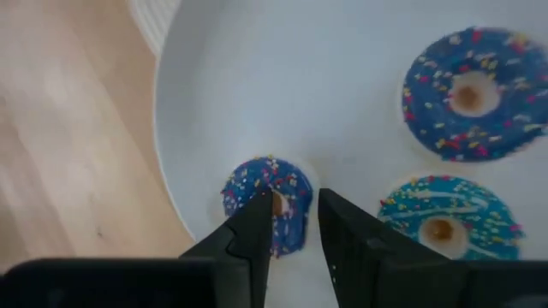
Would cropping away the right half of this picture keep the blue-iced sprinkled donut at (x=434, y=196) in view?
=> no
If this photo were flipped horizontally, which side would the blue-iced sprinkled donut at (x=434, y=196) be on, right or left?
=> left
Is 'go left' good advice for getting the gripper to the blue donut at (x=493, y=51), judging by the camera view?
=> no
